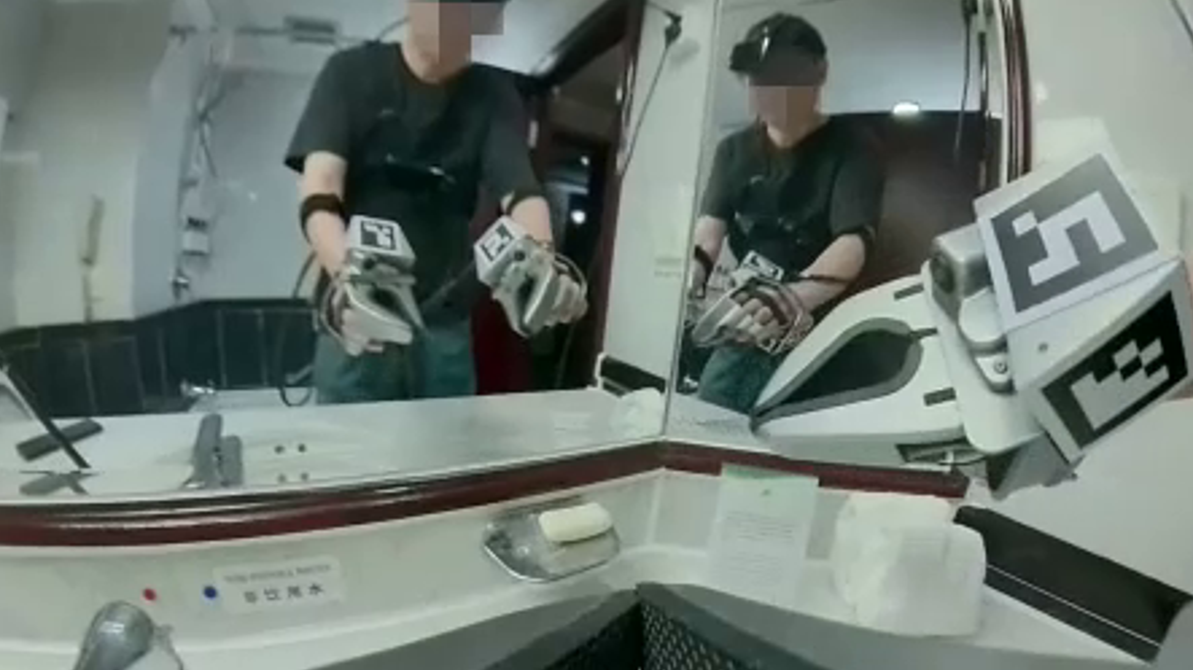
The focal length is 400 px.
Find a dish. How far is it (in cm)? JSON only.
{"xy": [523, 558], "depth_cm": 29.3}
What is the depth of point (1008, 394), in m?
0.118
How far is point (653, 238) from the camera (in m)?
0.880
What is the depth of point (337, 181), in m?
0.624
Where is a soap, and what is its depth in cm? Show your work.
Pixel: (580, 526)
Endpoints: (543, 529), (612, 519)
Apparent size = √((612 − 543)² + (529 − 519)²) = 70 px
Actual size ≈ 6.1 cm
Distance = focal length × actual size / apparent size = 400 × 6.1 / 70 = 34.9 cm
